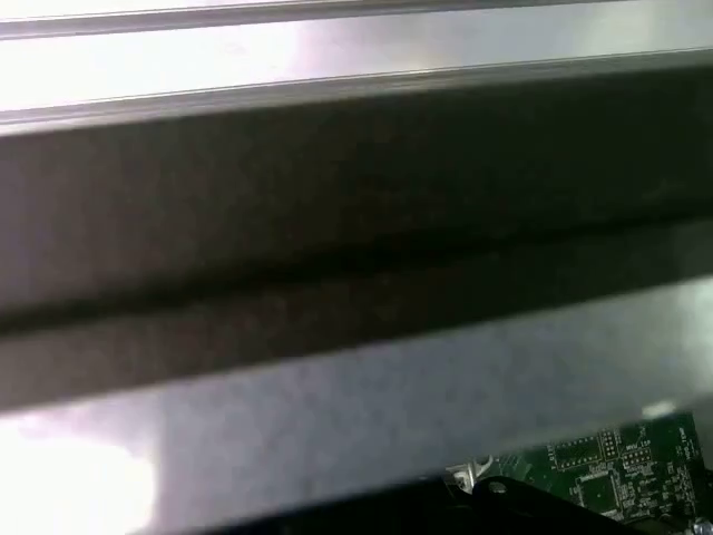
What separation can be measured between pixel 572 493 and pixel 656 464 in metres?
0.040

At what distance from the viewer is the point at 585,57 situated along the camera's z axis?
0.709 ft

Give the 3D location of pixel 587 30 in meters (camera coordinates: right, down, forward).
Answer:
(0.116, -0.121, 0.218)

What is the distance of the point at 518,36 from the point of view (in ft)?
0.696

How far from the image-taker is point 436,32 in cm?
20.7

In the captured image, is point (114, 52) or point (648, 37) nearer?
point (114, 52)

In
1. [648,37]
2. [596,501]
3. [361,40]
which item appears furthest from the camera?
[648,37]

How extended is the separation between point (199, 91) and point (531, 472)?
210mm

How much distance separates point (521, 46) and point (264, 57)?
12.3 centimetres

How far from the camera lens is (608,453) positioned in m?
0.181

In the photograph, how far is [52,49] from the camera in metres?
0.183

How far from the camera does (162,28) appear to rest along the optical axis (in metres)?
0.191

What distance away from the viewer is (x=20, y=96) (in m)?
0.179

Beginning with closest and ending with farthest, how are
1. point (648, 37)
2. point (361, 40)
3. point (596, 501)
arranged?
1. point (596, 501)
2. point (361, 40)
3. point (648, 37)

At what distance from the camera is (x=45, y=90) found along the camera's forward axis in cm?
18.1

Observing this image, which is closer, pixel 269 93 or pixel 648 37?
pixel 269 93

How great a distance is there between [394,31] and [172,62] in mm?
101

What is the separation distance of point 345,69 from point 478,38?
6.7 centimetres

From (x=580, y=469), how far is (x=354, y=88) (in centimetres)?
18.9

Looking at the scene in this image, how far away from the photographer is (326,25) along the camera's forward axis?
20.1 cm

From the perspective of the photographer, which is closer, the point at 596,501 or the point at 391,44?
the point at 596,501

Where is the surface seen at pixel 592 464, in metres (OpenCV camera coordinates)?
(0.097, 0.078, 0.179)

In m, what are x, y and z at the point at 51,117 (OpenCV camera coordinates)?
(-0.127, -0.065, 0.182)
